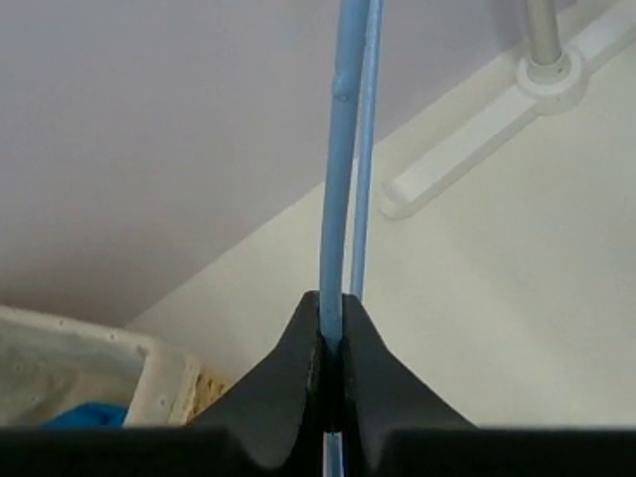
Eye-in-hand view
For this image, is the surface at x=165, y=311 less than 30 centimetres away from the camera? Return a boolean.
False
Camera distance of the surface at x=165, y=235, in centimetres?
The estimated depth of the surface at x=165, y=235 from the camera is 60.2 centimetres.
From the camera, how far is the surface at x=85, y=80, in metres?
Looking through the camera, the surface at x=85, y=80 is about 0.463 metres away.
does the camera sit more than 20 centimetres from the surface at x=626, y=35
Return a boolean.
True
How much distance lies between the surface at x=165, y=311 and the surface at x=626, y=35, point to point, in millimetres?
Between the surface at x=165, y=311 and the surface at x=626, y=35, the distance is 486 millimetres.
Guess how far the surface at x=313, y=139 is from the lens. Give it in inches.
The z-distance from the camera to the surface at x=313, y=139 is 23.5 inches.
